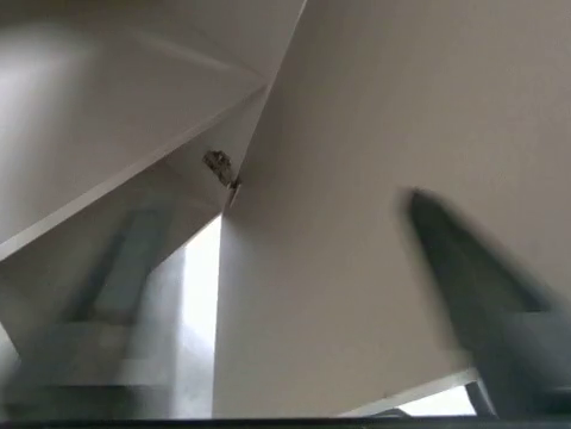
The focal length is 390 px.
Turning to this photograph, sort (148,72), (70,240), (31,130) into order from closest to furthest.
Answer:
1. (31,130)
2. (148,72)
3. (70,240)

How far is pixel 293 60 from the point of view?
0.484m

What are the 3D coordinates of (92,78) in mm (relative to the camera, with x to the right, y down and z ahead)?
(-198, -140, 382)

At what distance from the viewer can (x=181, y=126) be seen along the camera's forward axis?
0.391 metres

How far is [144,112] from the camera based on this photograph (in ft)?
1.256

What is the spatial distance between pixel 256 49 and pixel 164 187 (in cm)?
30.8

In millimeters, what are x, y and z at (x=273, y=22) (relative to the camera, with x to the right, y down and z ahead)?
(-15, -224, 452)

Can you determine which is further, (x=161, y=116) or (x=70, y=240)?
(x=70, y=240)

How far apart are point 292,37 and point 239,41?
0.067 meters

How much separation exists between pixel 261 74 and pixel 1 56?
28.5 cm

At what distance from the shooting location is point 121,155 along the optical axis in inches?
13.42

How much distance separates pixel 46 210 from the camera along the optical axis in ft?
0.927

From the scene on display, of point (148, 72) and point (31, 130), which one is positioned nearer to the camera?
point (31, 130)

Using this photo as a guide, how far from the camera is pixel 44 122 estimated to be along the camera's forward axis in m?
0.327

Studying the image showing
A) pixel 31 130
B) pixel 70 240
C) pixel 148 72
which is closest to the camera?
pixel 31 130

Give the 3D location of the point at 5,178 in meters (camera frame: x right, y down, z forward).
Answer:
(-0.217, -0.028, 0.282)

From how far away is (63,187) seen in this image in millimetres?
299

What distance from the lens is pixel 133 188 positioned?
2.161 ft

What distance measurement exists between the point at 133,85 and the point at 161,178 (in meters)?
0.304

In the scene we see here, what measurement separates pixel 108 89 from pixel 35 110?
0.075m

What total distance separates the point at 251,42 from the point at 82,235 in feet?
1.228

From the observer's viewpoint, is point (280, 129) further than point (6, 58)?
Yes

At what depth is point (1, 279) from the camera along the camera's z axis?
1.610 ft
